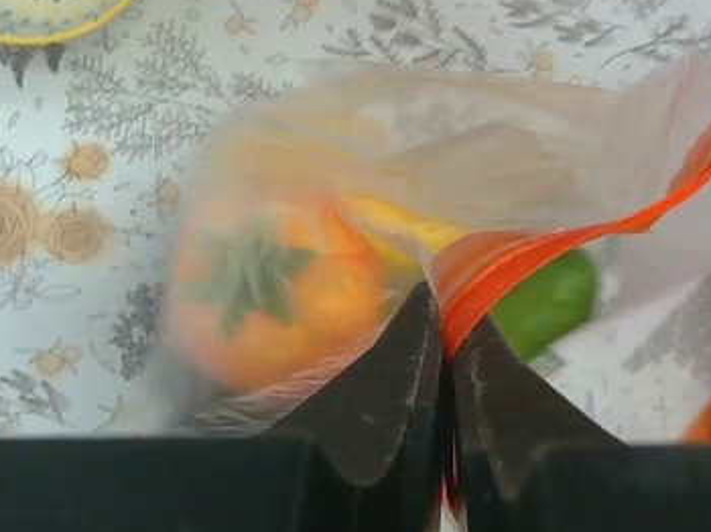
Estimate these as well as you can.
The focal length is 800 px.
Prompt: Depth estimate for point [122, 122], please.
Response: About 43.7 cm

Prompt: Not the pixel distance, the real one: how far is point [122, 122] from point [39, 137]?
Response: About 4.3 cm

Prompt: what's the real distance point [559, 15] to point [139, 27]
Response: About 23.4 cm

